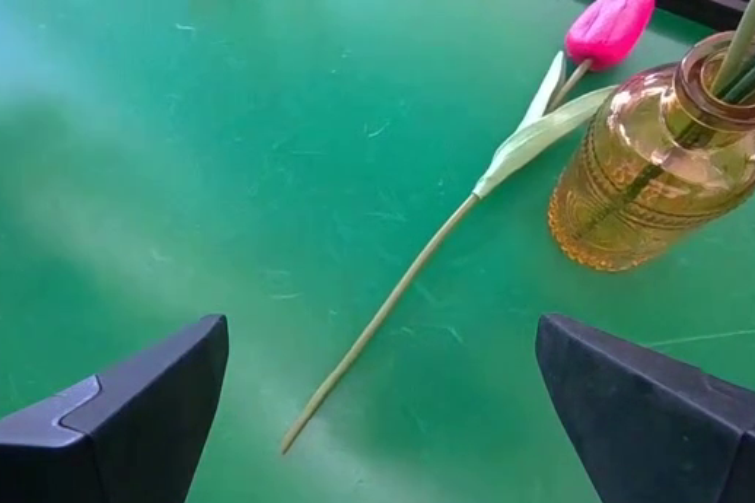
Does reaching the leaf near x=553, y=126 with the camera take a longer move than reaching the amber vase?
A) no
B) yes
-> B) yes
Suppose the amber vase is slid to the right in the camera's view while the gripper stays still. Relative to the gripper, is the amber vase moving toward it or away from it?
A) toward it
B) away from it
-> B) away from it
Which direction, right or left, would a camera pan that heads away from the leaf?
A) right
B) left
-> B) left
